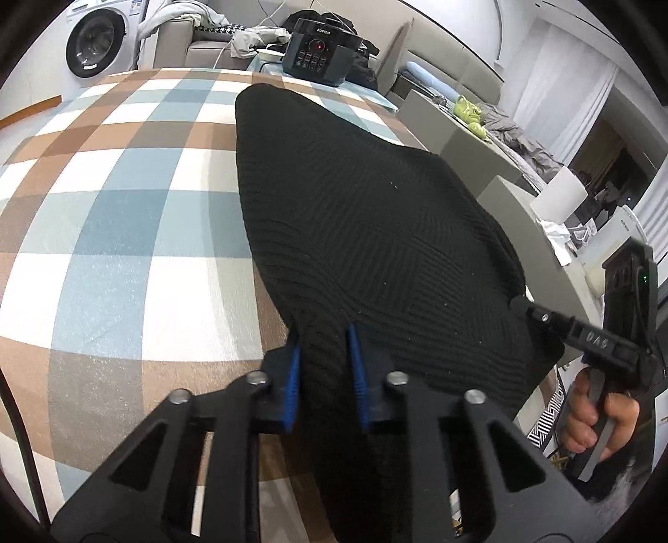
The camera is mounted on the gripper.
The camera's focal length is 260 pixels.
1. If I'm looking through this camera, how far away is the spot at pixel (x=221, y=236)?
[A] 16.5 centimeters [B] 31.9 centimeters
[A] 16.5 centimeters
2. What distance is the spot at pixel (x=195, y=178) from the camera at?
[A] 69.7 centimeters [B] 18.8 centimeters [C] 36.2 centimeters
[B] 18.8 centimeters
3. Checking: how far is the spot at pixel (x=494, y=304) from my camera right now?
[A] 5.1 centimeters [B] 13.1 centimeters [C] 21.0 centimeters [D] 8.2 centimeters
[C] 21.0 centimeters
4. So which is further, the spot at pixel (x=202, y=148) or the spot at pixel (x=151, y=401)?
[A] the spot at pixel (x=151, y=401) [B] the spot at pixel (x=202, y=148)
[B] the spot at pixel (x=202, y=148)
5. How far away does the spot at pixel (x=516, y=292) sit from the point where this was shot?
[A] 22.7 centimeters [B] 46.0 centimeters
[A] 22.7 centimeters
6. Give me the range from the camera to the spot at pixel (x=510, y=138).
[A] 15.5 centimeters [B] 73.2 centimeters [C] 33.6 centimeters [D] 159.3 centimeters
[D] 159.3 centimeters
